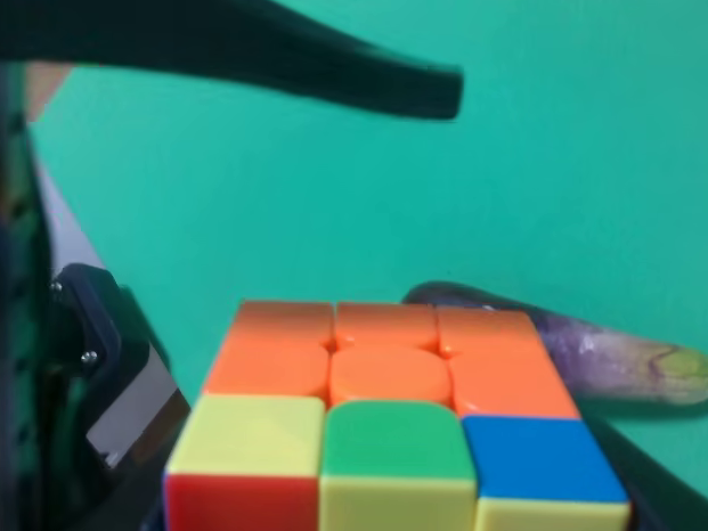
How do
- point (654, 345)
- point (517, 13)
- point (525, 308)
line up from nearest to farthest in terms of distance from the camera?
point (654, 345) < point (525, 308) < point (517, 13)

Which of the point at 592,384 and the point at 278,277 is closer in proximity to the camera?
the point at 592,384

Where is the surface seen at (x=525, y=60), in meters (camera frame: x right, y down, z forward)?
(0.097, -0.115, 0.392)

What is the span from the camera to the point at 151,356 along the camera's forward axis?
49.5 centimetres

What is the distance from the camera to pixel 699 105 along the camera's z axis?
34.2cm

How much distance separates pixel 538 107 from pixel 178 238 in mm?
268

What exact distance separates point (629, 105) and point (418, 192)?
0.121 metres

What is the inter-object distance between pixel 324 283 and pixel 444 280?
81 millimetres

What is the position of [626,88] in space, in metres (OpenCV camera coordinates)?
(0.141, -0.092, 0.362)

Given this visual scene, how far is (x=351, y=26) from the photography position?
1.506ft

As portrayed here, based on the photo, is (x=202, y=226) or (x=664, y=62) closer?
(x=664, y=62)

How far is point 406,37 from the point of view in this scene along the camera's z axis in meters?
0.436

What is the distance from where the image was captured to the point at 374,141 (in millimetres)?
432

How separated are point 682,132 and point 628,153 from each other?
0.026m

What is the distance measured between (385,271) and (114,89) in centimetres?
31.3

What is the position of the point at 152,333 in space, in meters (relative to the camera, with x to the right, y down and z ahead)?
(-0.145, 0.049, 0.495)

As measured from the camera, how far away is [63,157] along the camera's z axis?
59.3cm

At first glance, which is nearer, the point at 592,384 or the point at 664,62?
the point at 592,384

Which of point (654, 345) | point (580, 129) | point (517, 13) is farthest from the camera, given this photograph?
point (517, 13)

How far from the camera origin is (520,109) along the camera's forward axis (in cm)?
38.7

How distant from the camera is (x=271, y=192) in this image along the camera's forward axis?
467 mm

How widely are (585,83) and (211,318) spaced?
277 millimetres

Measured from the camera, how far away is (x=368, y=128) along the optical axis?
0.436m
